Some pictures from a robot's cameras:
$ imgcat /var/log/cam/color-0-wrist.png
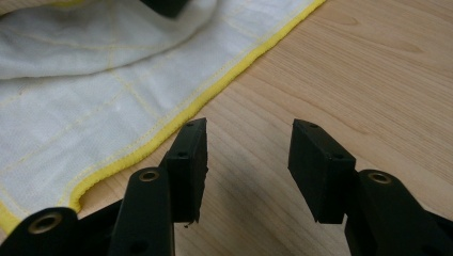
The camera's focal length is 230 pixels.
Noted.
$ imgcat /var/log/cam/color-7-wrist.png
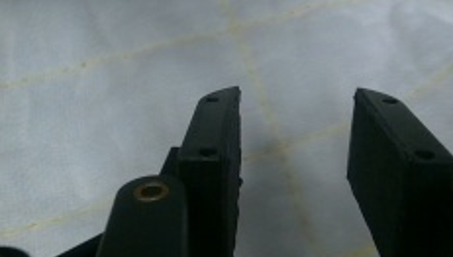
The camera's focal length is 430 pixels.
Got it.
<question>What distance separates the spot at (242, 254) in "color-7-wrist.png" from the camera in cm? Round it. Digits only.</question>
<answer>12</answer>
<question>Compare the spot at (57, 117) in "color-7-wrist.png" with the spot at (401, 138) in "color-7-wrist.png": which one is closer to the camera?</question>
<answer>spot at (401, 138) in "color-7-wrist.png"</answer>
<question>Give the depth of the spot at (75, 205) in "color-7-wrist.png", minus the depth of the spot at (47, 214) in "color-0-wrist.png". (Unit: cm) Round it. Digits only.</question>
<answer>6</answer>
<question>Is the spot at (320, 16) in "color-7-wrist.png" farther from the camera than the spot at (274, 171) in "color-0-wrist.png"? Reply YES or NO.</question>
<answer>YES</answer>
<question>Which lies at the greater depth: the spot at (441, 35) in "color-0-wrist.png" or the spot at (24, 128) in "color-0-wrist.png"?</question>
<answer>spot at (441, 35) in "color-0-wrist.png"</answer>
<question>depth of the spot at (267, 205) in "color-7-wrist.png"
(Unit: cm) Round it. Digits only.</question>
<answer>12</answer>
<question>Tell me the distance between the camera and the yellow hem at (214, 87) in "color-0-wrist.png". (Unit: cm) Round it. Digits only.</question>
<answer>15</answer>
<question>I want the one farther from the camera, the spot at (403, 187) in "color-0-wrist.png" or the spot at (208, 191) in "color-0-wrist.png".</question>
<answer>spot at (208, 191) in "color-0-wrist.png"</answer>
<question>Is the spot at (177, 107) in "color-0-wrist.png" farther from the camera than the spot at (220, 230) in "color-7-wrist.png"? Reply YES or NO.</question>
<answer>YES</answer>
